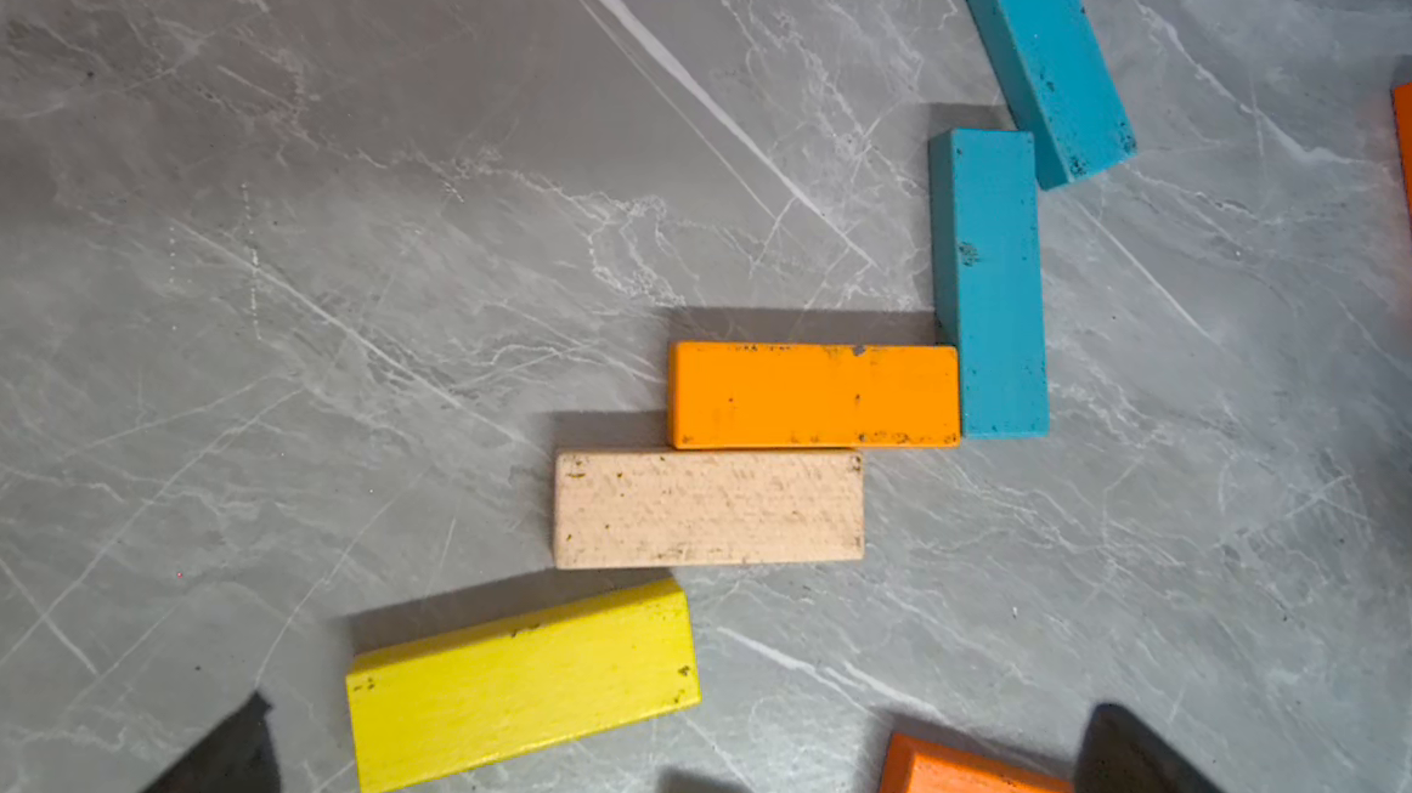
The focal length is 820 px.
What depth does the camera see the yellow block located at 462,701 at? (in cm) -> Approximately 20.8 cm.
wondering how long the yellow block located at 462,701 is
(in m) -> Roughly 0.087 m at its longest.
